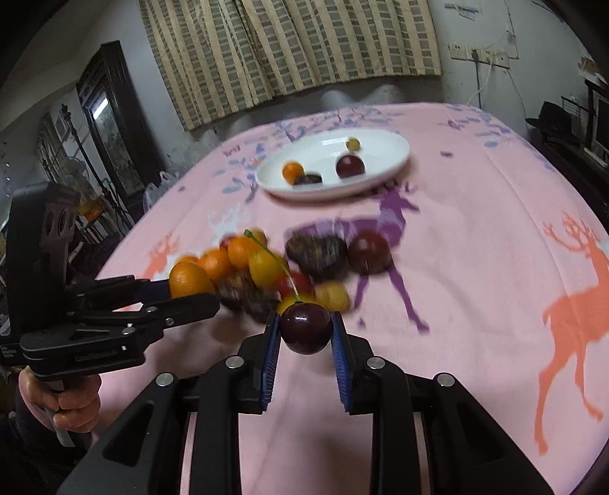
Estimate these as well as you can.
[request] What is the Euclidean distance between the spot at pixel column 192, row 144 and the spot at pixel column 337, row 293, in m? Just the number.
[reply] 1.591
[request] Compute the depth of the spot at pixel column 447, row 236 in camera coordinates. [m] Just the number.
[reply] 0.208
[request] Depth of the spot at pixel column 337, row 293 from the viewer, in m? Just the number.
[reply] 0.180
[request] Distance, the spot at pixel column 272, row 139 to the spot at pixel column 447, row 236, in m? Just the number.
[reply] 0.546
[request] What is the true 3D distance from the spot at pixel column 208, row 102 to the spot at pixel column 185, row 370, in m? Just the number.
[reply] 1.321
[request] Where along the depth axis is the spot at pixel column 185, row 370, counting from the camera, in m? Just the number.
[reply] 0.183
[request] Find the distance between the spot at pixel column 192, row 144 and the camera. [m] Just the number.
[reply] 1.306
